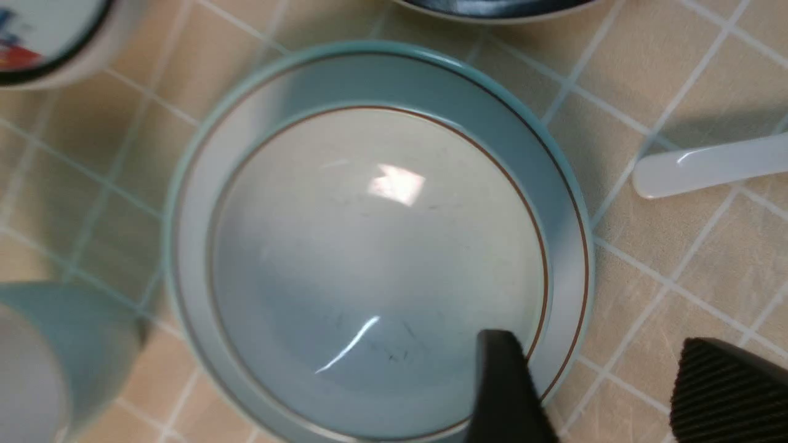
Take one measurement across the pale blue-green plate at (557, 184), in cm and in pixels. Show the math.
Real span ≈ 16.8 cm
Edge pixels: (167, 241), (588, 241)
Span in pixels = 588 - 167 = 421 px
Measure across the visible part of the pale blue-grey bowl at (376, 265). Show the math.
Real span ≈ 16.9 cm
Edge pixels: (168, 242), (590, 242)
Span in pixels = 590 - 168 = 422 px
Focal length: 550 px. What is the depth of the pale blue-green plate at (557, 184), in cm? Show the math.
Distance = focal length · real span / span in pixels = 550 · 16.8 / 421 = 21.9 cm
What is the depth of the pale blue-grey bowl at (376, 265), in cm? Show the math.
Distance = focal length · real span / span in pixels = 550 · 16.9 / 422 = 22.0 cm
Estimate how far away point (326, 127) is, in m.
0.220
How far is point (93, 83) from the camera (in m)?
0.242
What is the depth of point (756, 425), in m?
0.088
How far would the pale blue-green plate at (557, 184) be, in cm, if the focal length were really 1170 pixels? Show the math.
Distance = focal length · real span / span in pixels = 1170 · 16.8 / 421 = 46.7 cm
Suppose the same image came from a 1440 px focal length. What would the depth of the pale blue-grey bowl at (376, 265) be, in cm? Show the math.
Distance = focal length · real span / span in pixels = 1440 · 16.9 / 422 = 57.7 cm
